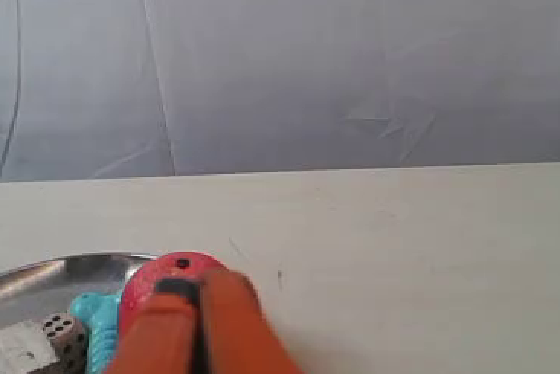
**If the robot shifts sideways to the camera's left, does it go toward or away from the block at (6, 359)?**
toward

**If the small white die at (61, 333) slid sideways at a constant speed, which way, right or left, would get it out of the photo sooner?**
left

